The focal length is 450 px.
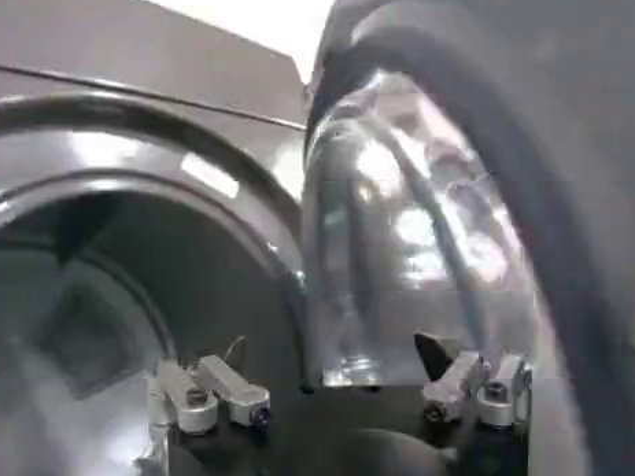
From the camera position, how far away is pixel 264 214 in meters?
0.62

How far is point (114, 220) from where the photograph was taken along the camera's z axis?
48.2 cm

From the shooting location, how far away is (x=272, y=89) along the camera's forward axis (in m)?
0.75

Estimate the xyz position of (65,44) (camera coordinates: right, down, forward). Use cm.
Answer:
(-28.0, -21.5, 49.9)

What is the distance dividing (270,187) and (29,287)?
32.9 centimetres

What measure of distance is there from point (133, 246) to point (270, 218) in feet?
0.62

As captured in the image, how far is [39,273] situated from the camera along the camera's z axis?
419mm

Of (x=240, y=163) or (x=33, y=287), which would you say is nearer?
(x=33, y=287)

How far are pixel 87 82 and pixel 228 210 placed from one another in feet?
0.70

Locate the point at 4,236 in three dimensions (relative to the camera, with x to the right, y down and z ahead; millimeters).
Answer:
(-275, -1, 394)

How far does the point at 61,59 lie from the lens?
490mm

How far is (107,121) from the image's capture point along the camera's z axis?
506 mm

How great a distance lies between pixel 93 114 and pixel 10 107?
0.08m

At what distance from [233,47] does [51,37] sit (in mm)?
278

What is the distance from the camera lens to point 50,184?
433 millimetres

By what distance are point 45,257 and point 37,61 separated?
0.692 feet

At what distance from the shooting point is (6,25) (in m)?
0.46

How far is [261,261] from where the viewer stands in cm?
58.3

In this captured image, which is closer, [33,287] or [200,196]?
[33,287]

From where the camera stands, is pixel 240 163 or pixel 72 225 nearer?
pixel 72 225

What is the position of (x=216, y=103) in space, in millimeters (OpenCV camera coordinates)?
(-143, -189, 639)
